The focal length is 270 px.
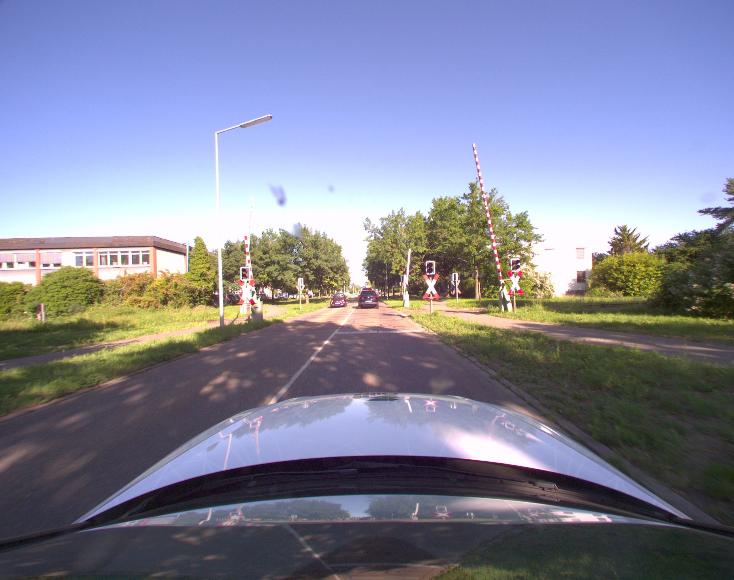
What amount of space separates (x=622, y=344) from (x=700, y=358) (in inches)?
44.6

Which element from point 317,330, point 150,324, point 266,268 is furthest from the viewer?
point 266,268

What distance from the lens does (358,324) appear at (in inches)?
502

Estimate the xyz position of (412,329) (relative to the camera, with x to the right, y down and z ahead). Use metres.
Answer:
(1.52, 1.55, 10.46)

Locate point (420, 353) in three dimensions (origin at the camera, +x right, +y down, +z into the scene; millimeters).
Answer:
(1137, 1518, 6441)

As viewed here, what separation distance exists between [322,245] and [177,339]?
87.3ft

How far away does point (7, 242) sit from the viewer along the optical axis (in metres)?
30.5

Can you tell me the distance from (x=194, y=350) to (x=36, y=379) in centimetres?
300

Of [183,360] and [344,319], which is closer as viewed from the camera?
[183,360]

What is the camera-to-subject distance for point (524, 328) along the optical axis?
9.33 m

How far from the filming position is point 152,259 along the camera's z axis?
103 feet

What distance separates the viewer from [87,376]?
5.12 meters

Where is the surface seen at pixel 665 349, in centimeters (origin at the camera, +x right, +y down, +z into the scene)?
(631, 130, 590)

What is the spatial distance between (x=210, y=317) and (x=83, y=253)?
79.8 ft

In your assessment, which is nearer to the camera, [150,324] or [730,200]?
[150,324]

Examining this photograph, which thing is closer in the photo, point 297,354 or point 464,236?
point 297,354

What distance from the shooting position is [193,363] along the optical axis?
21.0ft

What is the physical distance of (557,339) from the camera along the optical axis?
6942 mm

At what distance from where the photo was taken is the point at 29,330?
13810 millimetres

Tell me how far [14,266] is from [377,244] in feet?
144

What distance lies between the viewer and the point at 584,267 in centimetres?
3967

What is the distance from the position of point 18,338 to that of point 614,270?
169 ft

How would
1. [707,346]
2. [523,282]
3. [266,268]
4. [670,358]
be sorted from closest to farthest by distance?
[670,358], [707,346], [523,282], [266,268]
